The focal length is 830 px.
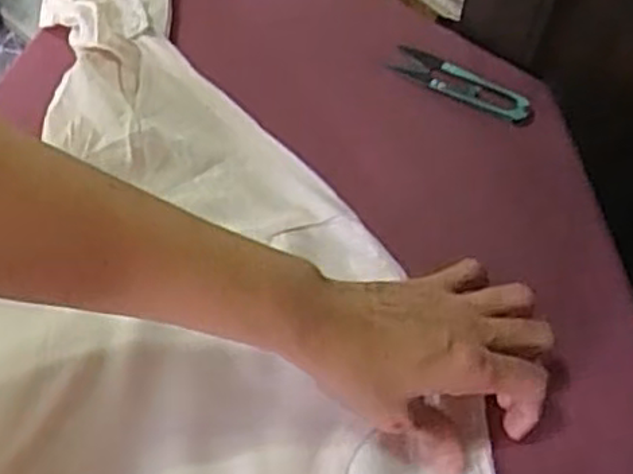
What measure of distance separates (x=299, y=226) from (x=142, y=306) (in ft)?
0.55

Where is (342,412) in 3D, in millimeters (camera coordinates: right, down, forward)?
(15, 99, 464)

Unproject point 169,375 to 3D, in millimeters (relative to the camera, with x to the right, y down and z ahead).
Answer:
(-87, 81, 482)

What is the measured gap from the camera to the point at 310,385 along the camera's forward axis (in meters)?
0.47

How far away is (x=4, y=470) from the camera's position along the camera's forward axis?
1.536 ft

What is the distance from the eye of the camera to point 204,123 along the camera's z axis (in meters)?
0.55

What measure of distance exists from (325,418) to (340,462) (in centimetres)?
2.6

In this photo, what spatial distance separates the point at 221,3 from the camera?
2.047ft

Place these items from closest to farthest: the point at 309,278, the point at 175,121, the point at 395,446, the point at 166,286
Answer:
the point at 166,286, the point at 309,278, the point at 395,446, the point at 175,121

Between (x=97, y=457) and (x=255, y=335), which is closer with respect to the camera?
(x=255, y=335)

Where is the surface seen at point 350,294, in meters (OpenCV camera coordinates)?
(0.017, 0.029, 0.422)

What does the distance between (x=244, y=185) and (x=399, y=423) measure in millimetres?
197

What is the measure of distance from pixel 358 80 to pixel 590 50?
0.16 m

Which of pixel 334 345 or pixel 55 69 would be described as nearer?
pixel 334 345

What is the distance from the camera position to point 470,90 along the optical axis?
56.5cm

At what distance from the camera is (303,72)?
0.60 meters

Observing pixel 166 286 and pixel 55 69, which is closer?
pixel 166 286

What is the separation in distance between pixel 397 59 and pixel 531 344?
0.24 meters

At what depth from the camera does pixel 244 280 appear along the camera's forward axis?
1.256 feet

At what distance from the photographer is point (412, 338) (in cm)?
41.1

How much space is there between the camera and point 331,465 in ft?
1.50

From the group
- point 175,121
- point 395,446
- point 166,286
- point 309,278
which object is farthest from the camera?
point 175,121

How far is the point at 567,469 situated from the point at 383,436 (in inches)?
4.03
